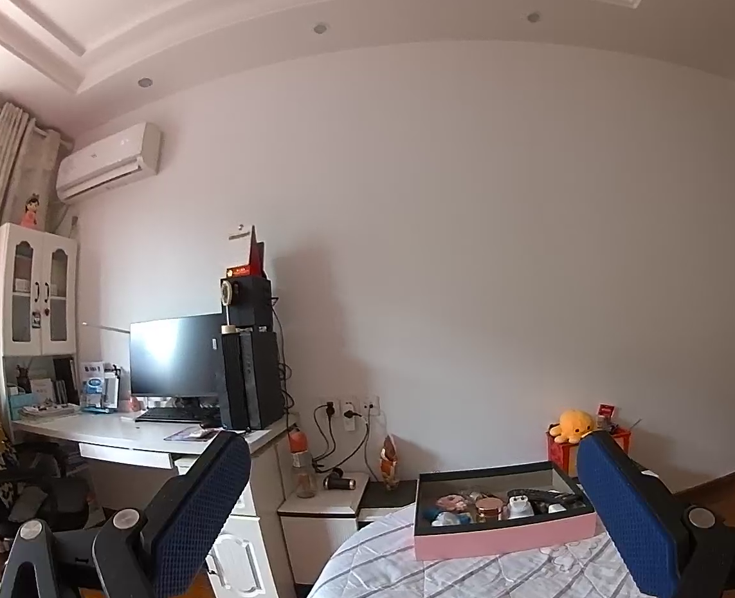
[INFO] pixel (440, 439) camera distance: 1.6 m
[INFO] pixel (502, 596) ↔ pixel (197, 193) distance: 2.1 m
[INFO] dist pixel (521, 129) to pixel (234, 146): 1.4 m
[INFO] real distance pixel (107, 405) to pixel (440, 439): 1.7 m
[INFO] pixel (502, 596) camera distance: 0.4 m
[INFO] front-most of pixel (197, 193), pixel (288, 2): Pixel (288, 2)
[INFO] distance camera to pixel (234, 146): 1.9 m
